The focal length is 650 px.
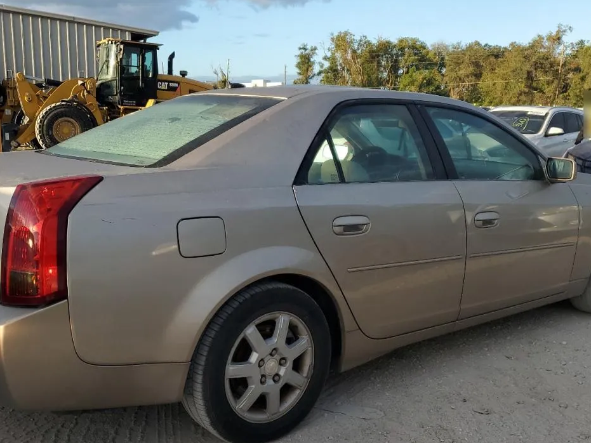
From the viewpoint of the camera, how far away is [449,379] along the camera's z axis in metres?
3.62

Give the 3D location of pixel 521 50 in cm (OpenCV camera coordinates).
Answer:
(1258, -951, 3678)

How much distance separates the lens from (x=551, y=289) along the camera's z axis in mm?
4249

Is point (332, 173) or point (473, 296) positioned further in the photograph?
point (473, 296)

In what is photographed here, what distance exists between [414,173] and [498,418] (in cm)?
131

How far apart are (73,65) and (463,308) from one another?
101 feet

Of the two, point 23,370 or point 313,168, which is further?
point 313,168

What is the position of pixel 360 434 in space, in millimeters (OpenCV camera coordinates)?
(302, 994, 2978)

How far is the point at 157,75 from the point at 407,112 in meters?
15.5

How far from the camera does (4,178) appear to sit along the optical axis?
98.6 inches

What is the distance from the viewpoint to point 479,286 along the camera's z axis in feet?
12.0

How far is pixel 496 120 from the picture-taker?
4063 millimetres

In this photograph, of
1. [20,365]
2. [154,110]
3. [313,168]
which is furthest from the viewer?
[154,110]

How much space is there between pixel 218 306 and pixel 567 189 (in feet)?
9.12

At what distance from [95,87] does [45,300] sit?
16.3m

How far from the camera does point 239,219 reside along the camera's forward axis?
8.64 ft

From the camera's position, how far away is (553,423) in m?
3.15

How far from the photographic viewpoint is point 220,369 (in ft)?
8.52

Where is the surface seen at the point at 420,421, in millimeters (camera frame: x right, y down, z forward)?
(610, 977, 3120)

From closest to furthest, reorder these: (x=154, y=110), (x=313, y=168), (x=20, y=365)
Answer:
(x=20, y=365)
(x=313, y=168)
(x=154, y=110)

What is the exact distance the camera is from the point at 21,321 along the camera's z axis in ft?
7.35

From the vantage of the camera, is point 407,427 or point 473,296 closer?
point 407,427

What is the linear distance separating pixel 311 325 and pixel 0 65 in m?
29.9
